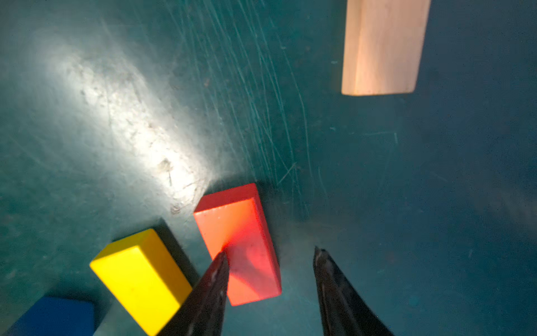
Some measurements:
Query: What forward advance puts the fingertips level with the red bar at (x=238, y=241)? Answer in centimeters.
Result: 0.7 centimeters
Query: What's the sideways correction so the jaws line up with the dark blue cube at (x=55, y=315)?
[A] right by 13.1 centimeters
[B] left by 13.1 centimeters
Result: B
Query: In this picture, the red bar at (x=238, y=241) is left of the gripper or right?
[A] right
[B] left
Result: B
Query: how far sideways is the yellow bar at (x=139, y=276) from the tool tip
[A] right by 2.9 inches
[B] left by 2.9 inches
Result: B
